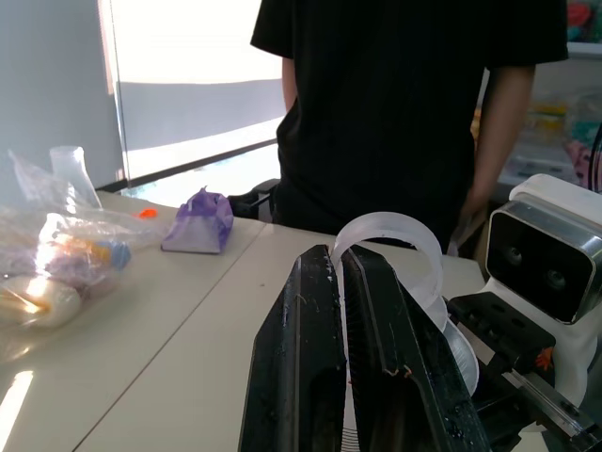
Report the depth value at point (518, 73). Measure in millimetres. 682 mm
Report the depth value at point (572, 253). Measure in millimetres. 133 mm
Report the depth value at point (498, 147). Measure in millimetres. 727 mm
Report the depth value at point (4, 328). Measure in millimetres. 366 mm
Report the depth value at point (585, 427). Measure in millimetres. 127 mm
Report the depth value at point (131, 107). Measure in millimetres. 1001 mm
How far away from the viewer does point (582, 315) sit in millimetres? 142 mm
